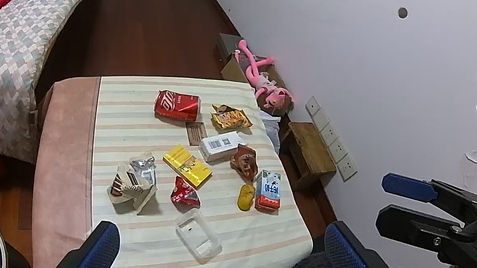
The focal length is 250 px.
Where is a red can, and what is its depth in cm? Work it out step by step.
Position in the image: (177, 105)
Edge pixels: (155, 102), (199, 110)
Apparent size = √((199 - 155)² + (110 - 102)²) = 45 px
Actual size ≈ 10.8 cm
Depth = focal length × actual size / apparent size = 250 × 10.8 / 45 = 60.0 cm
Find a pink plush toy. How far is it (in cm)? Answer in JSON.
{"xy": [266, 84], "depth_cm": 124.9}
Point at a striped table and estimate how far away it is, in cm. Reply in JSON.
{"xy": [146, 264], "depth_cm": 40.9}
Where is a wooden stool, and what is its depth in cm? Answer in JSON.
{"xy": [311, 153], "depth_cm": 108.1}
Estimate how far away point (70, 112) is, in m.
0.54
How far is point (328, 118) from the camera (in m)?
1.13
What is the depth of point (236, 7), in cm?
185.8
